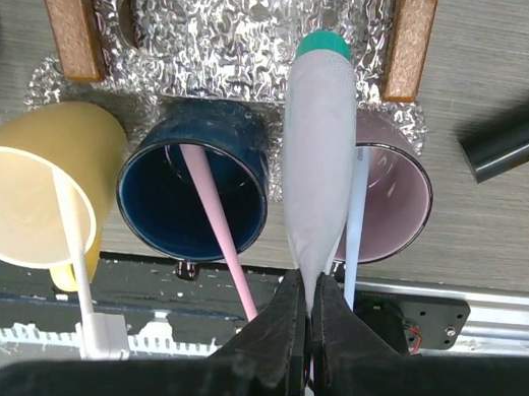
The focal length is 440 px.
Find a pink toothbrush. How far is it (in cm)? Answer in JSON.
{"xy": [216, 226], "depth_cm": 28.5}
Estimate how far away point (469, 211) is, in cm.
38.8
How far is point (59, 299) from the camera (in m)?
0.423
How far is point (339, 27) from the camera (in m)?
0.233
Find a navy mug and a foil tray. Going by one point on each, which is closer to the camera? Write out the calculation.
Navy mug: pixel (160, 196), depth ≈ 30.3 cm
Foil tray: pixel (231, 34), depth ≈ 23.1 cm
Depths: 23.1 < 30.3
Closer to the camera: foil tray
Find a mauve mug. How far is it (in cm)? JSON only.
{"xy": [399, 201], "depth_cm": 30.6}
